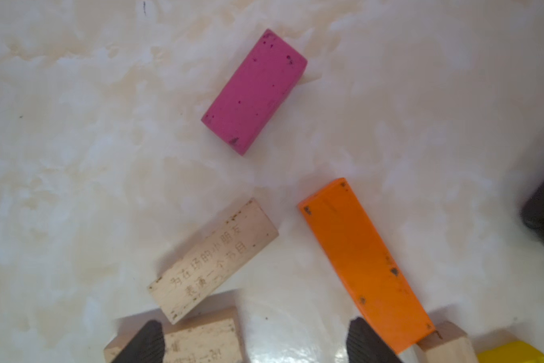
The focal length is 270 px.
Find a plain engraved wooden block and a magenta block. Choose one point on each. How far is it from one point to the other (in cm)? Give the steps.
Plain engraved wooden block: at (239, 238), depth ≈ 14.7 cm
Magenta block: at (266, 76), depth ≈ 14.7 cm
Offset in the image plane ≈ 8.4 cm
Depth offset = 14.7 - 14.7 = 0.0 cm
Distance = √(offset in the image plane² + depth offset²) = √(8.4² + 0.0²) = 8.4 cm
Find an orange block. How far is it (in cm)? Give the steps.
Location: (367, 270)
Opposite edges: (342, 281), (389, 253)
Apparent size = √((389 - 342)² + (281 - 253)²) = 55 px
Physical size ≈ 2.9 cm
Distance from the camera = focal length × physical size / apparent size = 270 × 2.9 / 55 = 14.2 cm
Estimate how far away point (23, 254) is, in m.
0.168
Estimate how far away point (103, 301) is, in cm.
16.5
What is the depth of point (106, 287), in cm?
16.5
